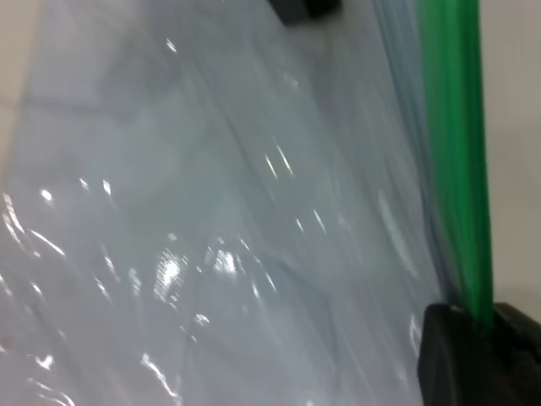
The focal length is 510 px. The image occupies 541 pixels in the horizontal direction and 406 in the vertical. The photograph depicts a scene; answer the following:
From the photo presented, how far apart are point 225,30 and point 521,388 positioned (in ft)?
0.670

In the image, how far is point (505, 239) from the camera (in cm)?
21.4

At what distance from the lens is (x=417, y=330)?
0.232m

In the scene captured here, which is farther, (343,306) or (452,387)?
(343,306)

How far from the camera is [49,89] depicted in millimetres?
256

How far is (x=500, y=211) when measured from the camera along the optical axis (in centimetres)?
21.7

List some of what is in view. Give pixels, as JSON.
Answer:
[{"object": "green strip", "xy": [453, 127]}]

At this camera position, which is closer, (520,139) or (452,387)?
(452,387)

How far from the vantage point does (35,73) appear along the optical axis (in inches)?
10.17

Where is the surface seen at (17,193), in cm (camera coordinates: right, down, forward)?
(-12.0, -0.7, 25.1)

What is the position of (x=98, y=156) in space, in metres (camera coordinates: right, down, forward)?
(-0.081, -0.024, 0.250)

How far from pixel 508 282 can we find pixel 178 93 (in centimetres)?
17.2

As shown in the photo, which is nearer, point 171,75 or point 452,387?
point 452,387

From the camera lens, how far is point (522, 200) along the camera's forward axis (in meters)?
0.215

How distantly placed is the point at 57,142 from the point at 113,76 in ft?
0.138

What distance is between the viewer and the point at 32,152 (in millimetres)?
252

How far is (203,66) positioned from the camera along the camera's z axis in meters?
0.254
